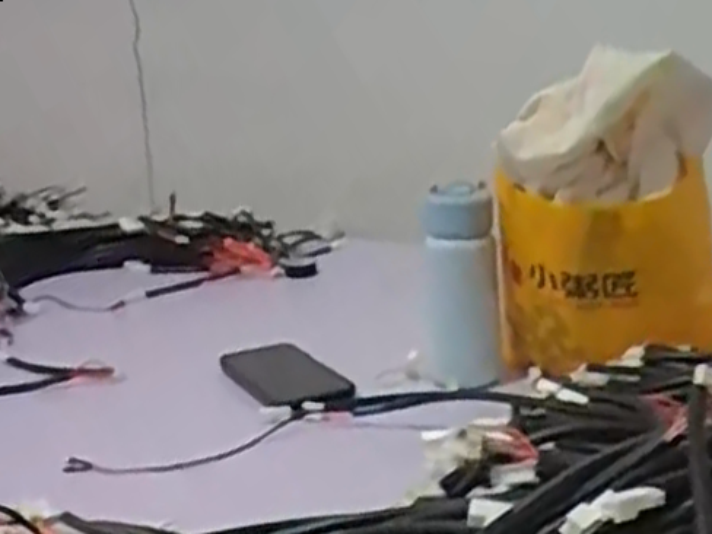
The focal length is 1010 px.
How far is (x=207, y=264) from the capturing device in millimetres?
1276

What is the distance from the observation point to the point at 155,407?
3.318 feet

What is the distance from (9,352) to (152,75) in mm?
1050

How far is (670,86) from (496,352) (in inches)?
11.39

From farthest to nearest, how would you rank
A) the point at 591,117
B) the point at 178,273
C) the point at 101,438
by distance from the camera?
the point at 178,273 → the point at 101,438 → the point at 591,117

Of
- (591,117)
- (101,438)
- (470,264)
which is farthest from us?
(101,438)

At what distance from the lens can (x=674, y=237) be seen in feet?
2.60

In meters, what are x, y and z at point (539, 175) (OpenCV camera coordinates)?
(0.142, -0.071, 0.780)

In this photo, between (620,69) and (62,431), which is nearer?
(620,69)

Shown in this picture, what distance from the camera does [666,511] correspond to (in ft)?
1.38

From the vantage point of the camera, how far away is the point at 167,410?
1.03 m

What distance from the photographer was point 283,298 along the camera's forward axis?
4.105ft

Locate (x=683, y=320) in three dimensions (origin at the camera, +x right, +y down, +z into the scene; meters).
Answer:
(0.273, 0.044, 0.835)

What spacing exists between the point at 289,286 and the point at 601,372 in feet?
1.88

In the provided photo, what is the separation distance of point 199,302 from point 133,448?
0.721 ft

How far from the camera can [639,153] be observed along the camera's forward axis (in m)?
0.78

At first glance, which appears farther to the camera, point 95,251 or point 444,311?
point 95,251

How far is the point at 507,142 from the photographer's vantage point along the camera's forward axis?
2.583 feet

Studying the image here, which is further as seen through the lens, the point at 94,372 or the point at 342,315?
the point at 342,315

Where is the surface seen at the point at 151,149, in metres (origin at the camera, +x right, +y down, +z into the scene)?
(-0.378, -0.217, 1.867)

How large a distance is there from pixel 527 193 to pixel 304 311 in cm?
50.7

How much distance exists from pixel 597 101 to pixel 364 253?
59.6 cm

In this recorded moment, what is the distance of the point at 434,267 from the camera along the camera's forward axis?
2.952ft
